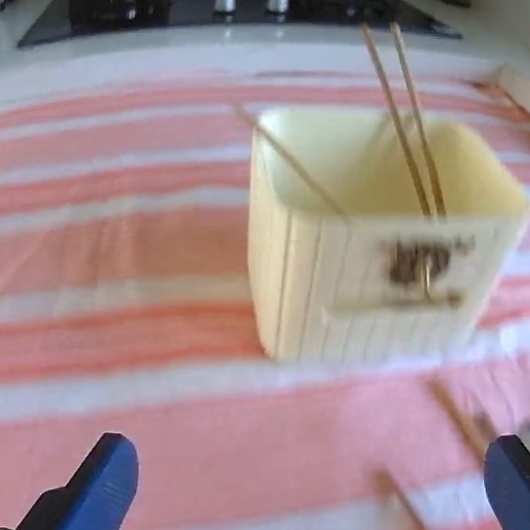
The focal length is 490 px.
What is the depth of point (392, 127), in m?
0.331
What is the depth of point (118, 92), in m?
0.561
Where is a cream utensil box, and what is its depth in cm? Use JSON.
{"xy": [375, 282], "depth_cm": 26.9}
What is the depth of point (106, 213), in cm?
39.7
